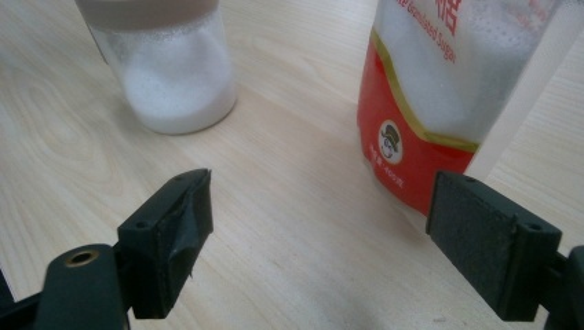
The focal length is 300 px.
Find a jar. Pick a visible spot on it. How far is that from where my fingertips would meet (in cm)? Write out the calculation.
Where the fingertips would meet: at (315, 182), depth ≈ 11.2 cm
Jar: at (159, 37), depth ≈ 16.4 cm
Forward = object depth − fingertip depth = 16.4 − 11.2 = 5.2 cm
Right of the fingertips ≈ -8.1 cm
Down from the fingertips ≈ -7.7 cm
Total distance = √(forward² + right² + down²) = √(5.2² + (-8.1)² + (-7.7)²) = 12.3 cm
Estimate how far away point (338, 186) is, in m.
0.180
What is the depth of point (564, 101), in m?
0.229
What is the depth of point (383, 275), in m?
0.143
